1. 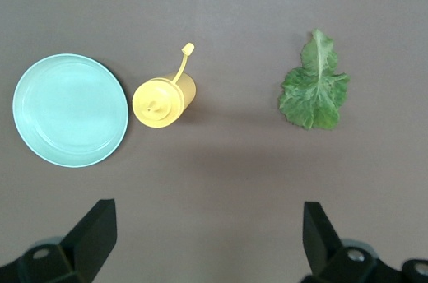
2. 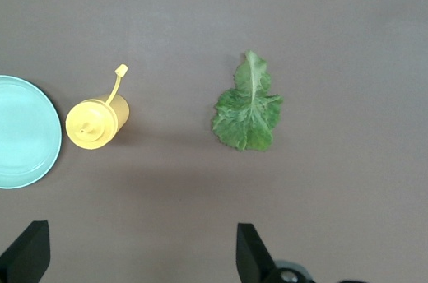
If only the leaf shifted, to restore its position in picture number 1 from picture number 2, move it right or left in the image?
right
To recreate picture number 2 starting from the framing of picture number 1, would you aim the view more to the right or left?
right
